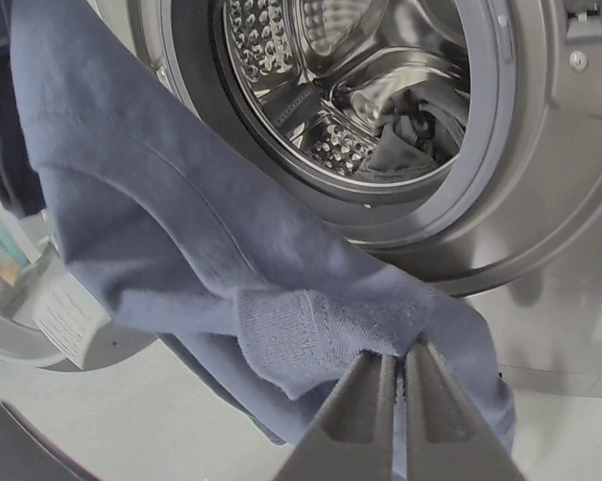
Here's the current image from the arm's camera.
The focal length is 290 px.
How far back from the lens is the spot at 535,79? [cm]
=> Roughly 9.0cm
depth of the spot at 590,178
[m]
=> Roughly 0.099m
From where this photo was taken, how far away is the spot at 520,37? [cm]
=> Roughly 8.1cm
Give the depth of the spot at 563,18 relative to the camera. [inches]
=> Roughly 2.5in
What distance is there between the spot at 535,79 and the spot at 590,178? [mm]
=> Roughly 64mm
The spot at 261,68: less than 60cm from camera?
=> Yes
